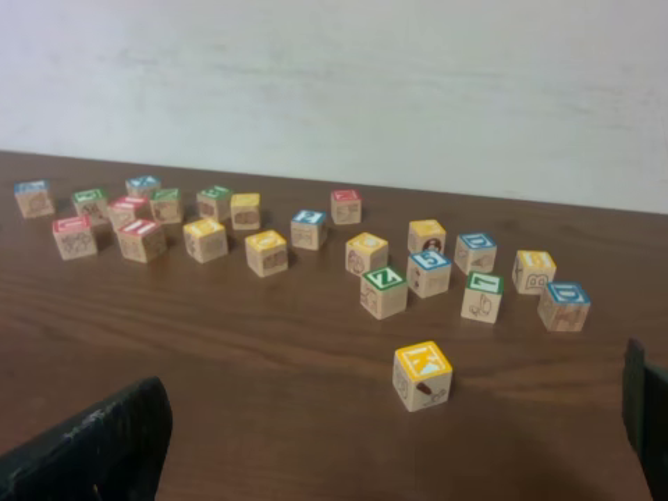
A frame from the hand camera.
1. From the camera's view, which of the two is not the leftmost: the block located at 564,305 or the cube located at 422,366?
the block
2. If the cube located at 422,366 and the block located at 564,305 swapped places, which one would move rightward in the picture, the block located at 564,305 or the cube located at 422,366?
the cube
